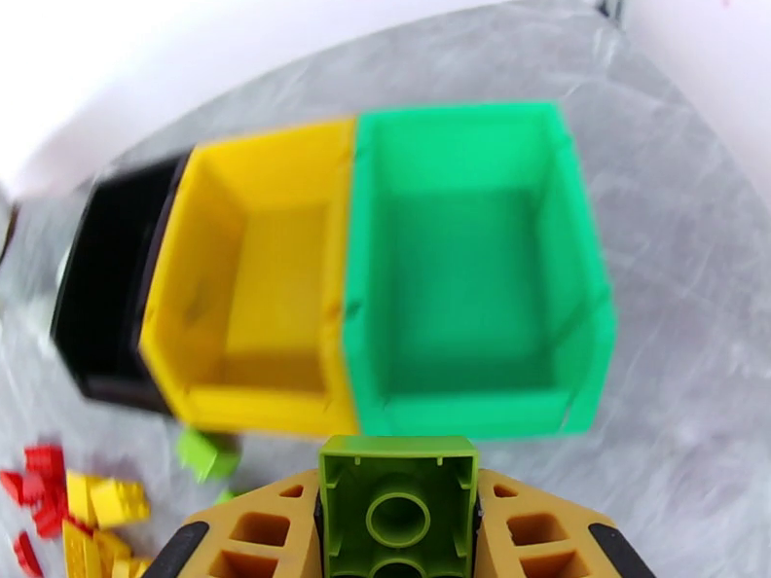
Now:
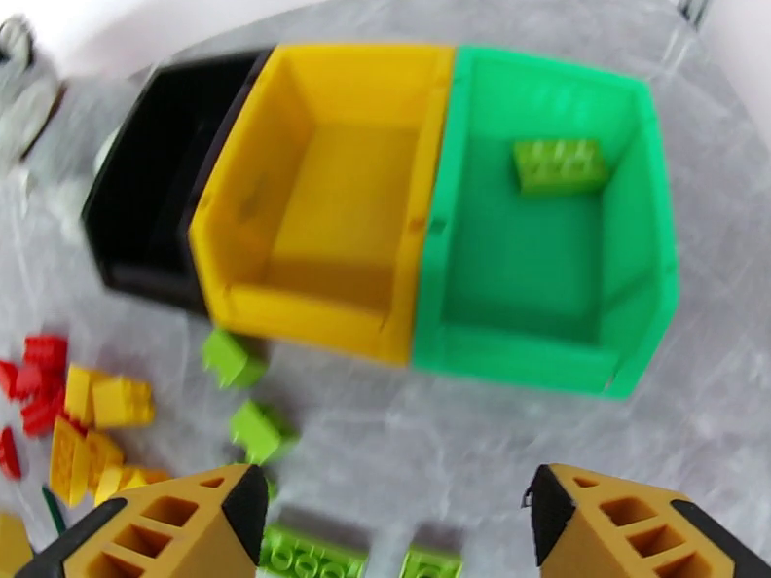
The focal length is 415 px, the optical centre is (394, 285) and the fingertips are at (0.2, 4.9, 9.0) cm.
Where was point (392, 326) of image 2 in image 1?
[335, 408]
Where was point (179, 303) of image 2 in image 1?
[151, 407]
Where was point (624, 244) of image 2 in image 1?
[560, 277]
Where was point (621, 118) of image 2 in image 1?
[536, 146]
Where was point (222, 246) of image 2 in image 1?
[174, 352]
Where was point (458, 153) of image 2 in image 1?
[364, 230]
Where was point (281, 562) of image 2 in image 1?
out of view
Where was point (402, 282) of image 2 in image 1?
[331, 368]
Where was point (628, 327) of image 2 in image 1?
[575, 362]
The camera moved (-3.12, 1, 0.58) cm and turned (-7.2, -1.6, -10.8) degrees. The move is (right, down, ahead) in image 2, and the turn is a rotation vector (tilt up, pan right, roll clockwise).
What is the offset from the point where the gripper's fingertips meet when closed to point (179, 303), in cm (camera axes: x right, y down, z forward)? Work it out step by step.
Match in image 1: (151, 407)
Lens distortion: too large to triangulate
Estimated depth ≈ 23.5 cm
Right of the camera ≈ -13.6 cm
Down from the camera ≈ 1.1 cm
From the fingertips = (right, down, depth) - fingertips = (-13.6, 1.1, 23.5) - (0.2, 4.9, 9.0) = (-13.8, -3.8, 14.5) cm
Between the fingers? no
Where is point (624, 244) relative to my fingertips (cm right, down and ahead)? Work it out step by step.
Match in image 1: (560, 277)
Lens distortion: too large to triangulate
Estimated depth ≈ 20.4 cm
Right of the camera ≈ 13.0 cm
Down from the camera ≈ -2.3 cm
From the fingertips = (right, down, depth) - fingertips = (13.0, -2.3, 20.4) - (0.2, 4.9, 9.0) = (12.8, -7.2, 11.4) cm
Between the fingers? no
